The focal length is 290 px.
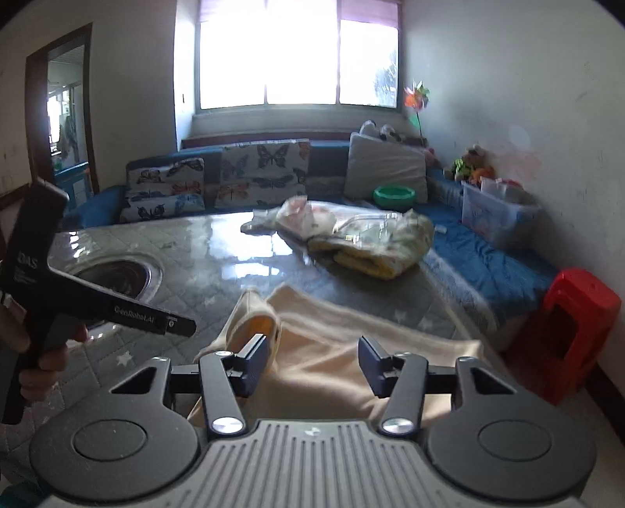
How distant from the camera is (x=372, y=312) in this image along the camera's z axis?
0.386 m

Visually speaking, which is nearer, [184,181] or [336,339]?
[336,339]

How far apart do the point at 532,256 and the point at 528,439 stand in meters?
1.572

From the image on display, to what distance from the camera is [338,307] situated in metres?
0.379

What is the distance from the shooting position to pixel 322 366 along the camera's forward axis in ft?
0.845

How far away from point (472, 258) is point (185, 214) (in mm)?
1623

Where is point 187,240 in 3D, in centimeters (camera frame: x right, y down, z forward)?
(-27.2, -6.6, 59.1)

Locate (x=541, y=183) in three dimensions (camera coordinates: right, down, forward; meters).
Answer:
(1.213, -0.466, 1.137)

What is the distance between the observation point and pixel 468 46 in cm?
137.9

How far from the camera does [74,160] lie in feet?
9.360

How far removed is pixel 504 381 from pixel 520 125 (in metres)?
1.811

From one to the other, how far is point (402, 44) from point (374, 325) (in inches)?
126.34

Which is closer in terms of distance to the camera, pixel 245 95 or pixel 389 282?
pixel 389 282

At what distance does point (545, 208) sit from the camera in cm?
113.4

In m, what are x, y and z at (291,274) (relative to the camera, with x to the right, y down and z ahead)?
(-0.034, 0.005, 0.471)

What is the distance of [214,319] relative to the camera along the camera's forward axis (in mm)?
368

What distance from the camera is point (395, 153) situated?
1.912m

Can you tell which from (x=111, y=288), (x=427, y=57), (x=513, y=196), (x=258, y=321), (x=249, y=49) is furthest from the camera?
(x=249, y=49)

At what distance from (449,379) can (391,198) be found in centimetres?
166.2

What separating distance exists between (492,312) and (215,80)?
2887 millimetres

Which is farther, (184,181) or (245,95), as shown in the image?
(245,95)

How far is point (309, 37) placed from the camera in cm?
218.5

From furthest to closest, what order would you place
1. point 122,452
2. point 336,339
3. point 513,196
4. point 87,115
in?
point 87,115 > point 513,196 > point 336,339 > point 122,452
